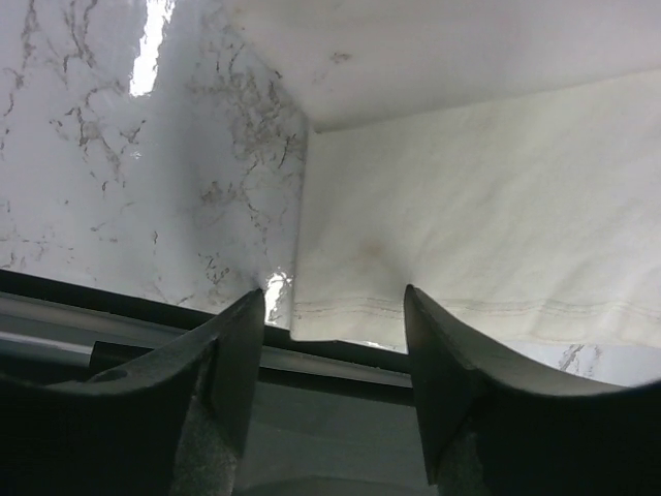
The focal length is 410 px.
(1) Which object has the greater depth, point (559, 216) or point (570, 317)?
Solution: Point (570, 317).
(2) Find the distance between point (520, 114) and the camera.
Solution: About 12.4 centimetres.
(3) Where along the depth axis is point (155, 138), counting from the camera?
Solution: About 11.2 centimetres.
(4) Between point (520, 114) and point (222, 477), how far is it?
Solution: About 13.1 centimetres.
(5) Point (96, 159) to point (155, 138), how far?
Solution: About 1.8 centimetres.
(6) Need the farther of point (502, 260) and point (96, 159) from the camera.
Solution: Point (502, 260).
(7) How far would I have to move to get from point (559, 216) to point (570, 317) in a straight line?
Solution: About 6.2 centimetres.
